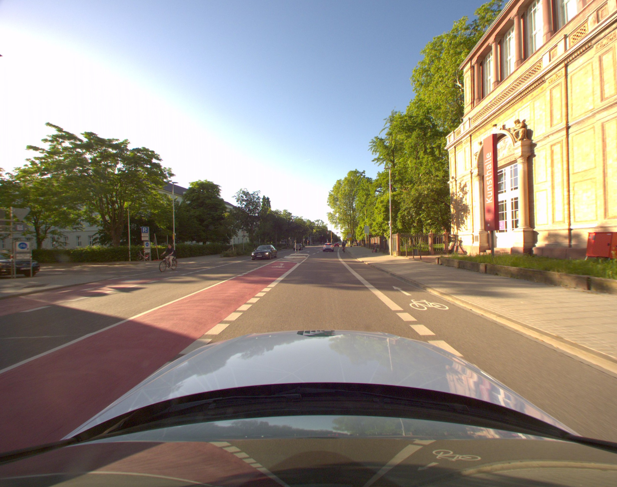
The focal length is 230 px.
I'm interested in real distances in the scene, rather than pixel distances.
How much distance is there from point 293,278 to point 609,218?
12951mm

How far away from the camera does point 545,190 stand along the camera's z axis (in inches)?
472

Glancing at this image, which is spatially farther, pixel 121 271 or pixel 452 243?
pixel 452 243

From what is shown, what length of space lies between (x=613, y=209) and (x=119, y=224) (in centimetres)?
3916

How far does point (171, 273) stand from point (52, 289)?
4.50 m

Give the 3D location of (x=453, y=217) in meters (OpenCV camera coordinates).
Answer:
(12.48, -2.15, 20.47)

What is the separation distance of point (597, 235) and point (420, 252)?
1151 cm

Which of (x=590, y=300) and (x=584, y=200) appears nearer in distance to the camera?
(x=590, y=300)

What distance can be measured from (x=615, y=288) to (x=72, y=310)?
42.2 ft

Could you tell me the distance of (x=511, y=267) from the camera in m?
8.16

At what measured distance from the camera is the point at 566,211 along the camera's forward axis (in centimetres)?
1090

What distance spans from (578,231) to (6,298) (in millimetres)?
22470

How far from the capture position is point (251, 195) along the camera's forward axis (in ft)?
126

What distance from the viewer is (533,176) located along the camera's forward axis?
12.7 meters

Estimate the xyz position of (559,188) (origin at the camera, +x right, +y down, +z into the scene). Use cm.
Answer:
(1200, -257, 1124)

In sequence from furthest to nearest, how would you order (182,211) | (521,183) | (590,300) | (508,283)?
(182,211) > (521,183) > (508,283) > (590,300)

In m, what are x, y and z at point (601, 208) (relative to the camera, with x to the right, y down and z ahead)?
(11.89, -1.39, 9.52)

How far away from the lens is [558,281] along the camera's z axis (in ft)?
21.7

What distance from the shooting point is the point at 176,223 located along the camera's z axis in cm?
2821

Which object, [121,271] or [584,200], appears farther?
[121,271]

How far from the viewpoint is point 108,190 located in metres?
21.9

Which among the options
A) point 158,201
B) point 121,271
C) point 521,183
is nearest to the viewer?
point 521,183

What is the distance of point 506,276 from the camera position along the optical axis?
8.20 metres
